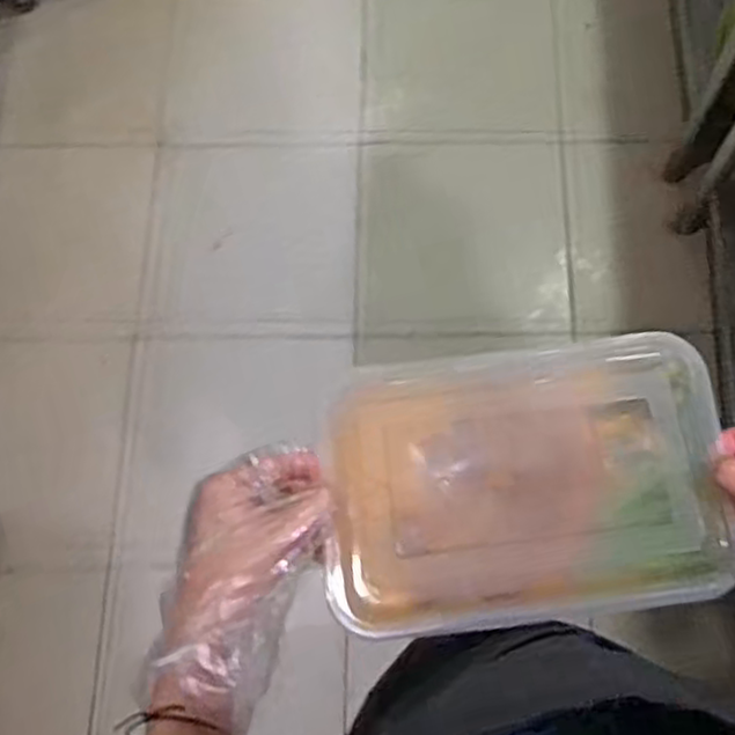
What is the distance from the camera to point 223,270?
1654 mm

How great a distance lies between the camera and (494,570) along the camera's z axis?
1.585ft

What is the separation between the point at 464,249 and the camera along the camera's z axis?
1650 millimetres

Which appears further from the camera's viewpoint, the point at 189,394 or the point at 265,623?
the point at 189,394

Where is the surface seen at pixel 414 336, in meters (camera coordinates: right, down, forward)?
(0.090, -0.059, 1.507)

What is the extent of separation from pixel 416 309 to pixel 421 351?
0.142 metres

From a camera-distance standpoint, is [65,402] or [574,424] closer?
[574,424]

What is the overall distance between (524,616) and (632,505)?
9.3 cm

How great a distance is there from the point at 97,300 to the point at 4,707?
0.700 meters

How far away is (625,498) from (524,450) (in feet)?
0.223

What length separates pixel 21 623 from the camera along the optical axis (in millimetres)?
1489

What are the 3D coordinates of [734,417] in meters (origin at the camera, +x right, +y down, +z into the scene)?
(0.633, 0.087, 1.360)

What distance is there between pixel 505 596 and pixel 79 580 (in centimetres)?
122.4

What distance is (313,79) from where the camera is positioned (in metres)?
2.062

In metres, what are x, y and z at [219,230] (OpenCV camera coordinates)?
(-0.292, -0.275, 1.663)

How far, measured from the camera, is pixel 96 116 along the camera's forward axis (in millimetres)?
1948

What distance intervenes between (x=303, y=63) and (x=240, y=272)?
70.2 cm

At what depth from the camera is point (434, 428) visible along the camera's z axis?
50.6 cm

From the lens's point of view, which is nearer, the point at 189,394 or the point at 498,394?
the point at 498,394

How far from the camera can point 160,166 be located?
165.0 centimetres

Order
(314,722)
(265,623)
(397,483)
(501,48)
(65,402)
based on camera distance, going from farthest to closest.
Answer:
(501,48), (65,402), (314,722), (397,483), (265,623)

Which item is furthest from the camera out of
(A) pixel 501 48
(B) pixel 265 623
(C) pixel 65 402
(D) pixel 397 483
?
(A) pixel 501 48

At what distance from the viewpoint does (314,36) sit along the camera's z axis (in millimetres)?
2036
